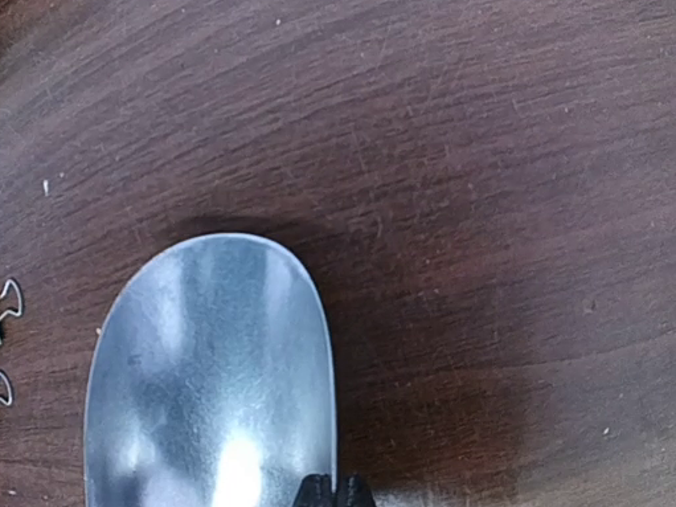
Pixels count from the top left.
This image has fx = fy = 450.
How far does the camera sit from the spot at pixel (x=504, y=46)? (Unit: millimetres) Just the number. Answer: 105
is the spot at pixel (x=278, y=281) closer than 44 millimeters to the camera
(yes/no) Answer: No.
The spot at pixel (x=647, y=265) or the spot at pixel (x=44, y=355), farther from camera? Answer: spot at pixel (x=44, y=355)
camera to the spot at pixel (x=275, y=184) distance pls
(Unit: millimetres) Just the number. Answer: 115
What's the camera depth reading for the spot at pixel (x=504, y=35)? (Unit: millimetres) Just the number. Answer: 105
